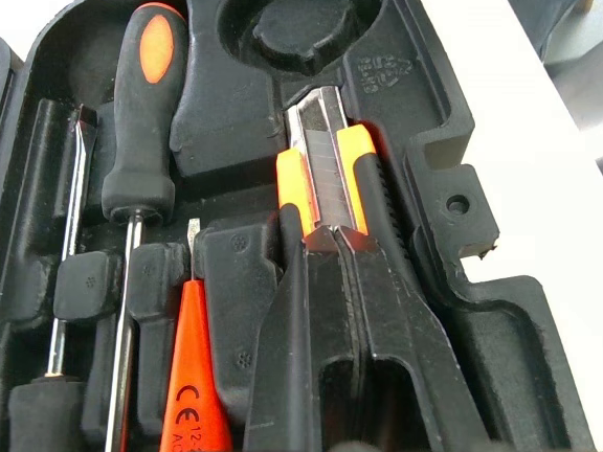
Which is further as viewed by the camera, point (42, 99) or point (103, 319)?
point (42, 99)

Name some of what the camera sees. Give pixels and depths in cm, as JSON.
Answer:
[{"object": "utility knife", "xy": [328, 168], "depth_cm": 11.4}]

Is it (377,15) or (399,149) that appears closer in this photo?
(399,149)

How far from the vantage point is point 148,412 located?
0.10 meters

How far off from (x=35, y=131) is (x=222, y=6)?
0.08 metres

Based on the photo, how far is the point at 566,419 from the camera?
0.07 metres

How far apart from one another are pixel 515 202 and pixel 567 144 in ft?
0.07

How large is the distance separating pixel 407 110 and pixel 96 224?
0.10 metres

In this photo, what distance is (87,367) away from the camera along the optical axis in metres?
0.11

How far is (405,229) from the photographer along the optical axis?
0.10 meters

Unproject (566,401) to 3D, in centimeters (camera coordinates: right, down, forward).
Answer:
(4.9, 3.3, 7.6)

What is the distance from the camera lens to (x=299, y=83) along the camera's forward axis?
13.4 cm

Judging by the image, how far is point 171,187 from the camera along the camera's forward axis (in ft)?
0.41

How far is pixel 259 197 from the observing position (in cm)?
12.6

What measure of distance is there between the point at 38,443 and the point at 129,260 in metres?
0.05

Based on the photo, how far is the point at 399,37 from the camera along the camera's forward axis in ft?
0.40

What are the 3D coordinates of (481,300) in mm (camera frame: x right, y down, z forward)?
(36, 15, 84)

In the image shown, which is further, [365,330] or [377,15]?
[377,15]
